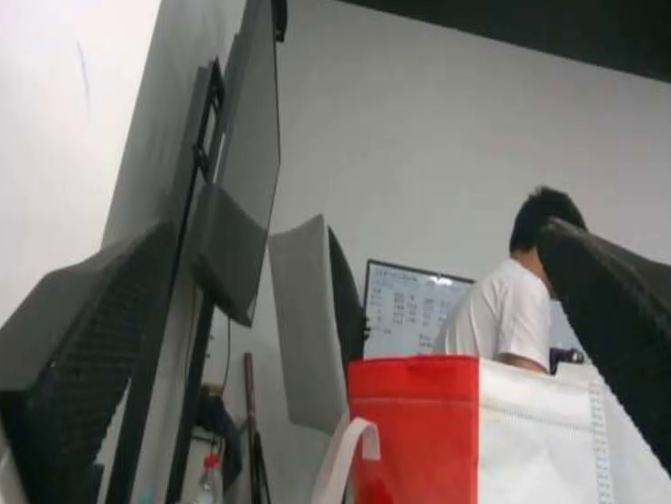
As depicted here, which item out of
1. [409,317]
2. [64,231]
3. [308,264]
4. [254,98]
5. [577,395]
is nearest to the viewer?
[577,395]

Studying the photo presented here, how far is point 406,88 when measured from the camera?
3342 millimetres

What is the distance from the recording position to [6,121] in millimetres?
889

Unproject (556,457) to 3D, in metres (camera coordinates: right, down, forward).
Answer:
(0.164, 0.115, 0.333)

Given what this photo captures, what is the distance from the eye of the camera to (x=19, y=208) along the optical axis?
33.96 inches

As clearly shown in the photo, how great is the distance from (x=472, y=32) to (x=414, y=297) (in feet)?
5.925

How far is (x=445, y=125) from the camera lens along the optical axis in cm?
329.9

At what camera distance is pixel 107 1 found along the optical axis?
0.953 meters

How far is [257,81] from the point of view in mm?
1065

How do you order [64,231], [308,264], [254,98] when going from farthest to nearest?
[308,264]
[254,98]
[64,231]

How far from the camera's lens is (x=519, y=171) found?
3.264 m

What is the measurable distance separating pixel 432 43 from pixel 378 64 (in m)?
0.459

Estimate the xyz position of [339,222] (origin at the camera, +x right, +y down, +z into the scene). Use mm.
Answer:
(27, -159, 3078)

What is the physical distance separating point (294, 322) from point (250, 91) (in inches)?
42.02

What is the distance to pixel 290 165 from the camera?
3.148 metres

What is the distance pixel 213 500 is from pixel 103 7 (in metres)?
1.001

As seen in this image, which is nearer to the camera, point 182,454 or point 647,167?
point 182,454

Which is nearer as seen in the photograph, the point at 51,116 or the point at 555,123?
the point at 51,116

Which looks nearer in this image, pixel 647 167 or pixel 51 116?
pixel 51 116

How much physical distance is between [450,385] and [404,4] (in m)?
3.548

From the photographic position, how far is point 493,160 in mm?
3265

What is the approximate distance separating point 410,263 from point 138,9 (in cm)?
235.3

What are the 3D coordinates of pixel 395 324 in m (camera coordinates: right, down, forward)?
(0.371, 0.333, 2.723)
